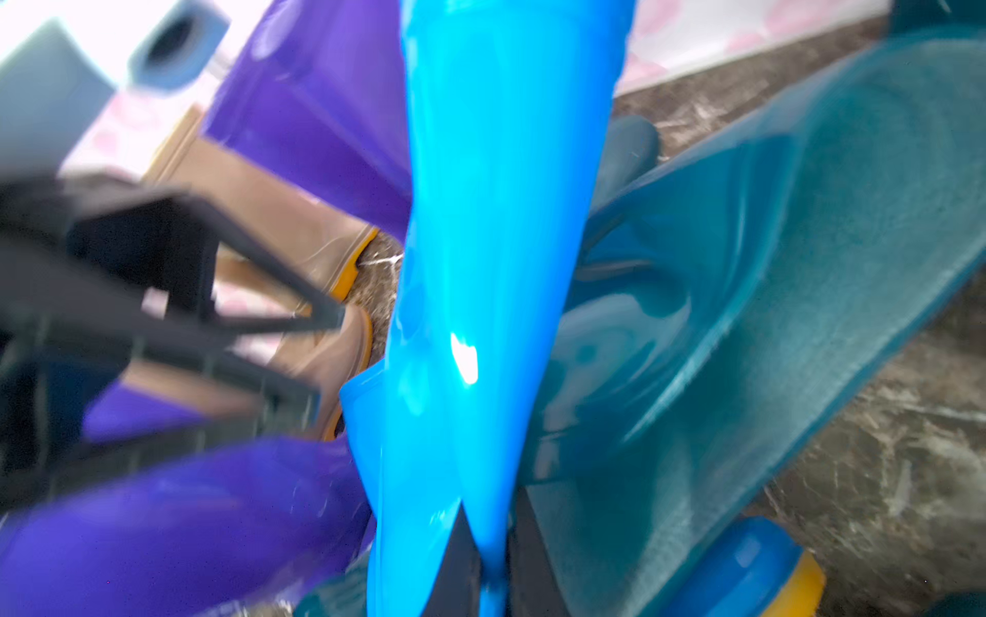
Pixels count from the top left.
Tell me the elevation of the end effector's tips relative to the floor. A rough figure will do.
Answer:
About 206 millimeters
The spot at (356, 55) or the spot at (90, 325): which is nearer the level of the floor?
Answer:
The spot at (356, 55)
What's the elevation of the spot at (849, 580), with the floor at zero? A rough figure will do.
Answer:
About 0 millimeters
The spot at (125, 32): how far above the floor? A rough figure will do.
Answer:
About 308 millimeters
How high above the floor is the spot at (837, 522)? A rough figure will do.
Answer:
About 0 millimeters
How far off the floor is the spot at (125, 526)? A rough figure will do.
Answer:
About 213 millimeters
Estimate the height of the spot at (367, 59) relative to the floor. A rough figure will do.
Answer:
About 227 millimeters
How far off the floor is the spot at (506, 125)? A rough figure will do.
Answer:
About 264 millimeters
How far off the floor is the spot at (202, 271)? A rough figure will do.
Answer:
About 259 millimeters
